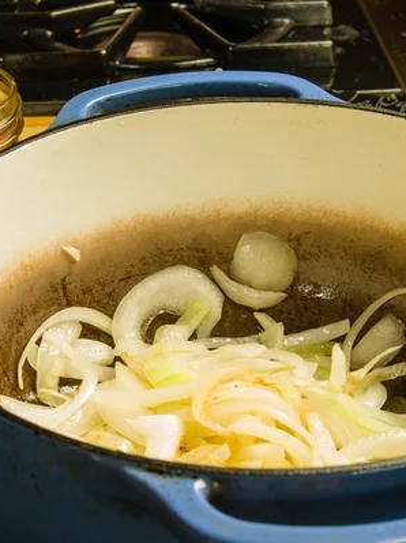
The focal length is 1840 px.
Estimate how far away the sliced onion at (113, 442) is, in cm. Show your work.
Edges: (83, 436), (136, 448)
True size ≈ 2.2 cm
Apparent size = √((136 − 83)² + (448 − 436)²) = 54 px
Depth = focal length × true size ÷ apparent size = 1840 × 2.2 ÷ 54 = 75.0 cm
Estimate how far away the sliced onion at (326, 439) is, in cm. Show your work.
Edges: (307, 414), (338, 465)
True size ≈ 2.4 cm
Apparent size = √((338 − 307)² + (465 − 414)²) = 60 px
Depth = focal length × true size ÷ apparent size = 1840 × 2.4 ÷ 60 = 73.6 cm
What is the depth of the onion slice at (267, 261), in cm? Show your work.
Edges: (230, 263), (297, 263)
True size ≈ 3.1 cm
Apparent size = 297 − 230 = 67 px
Depth = focal length × true size ÷ apparent size = 1840 × 3.1 ÷ 67 = 85.1 cm
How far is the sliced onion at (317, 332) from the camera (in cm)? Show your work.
Edges: (284, 344), (350, 326)
True size ≈ 3.1 cm
Apparent size = √((350 − 284)² + (344 − 326)²) = 68 px
Depth = focal length × true size ÷ apparent size = 1840 × 3.1 ÷ 68 = 83.9 cm
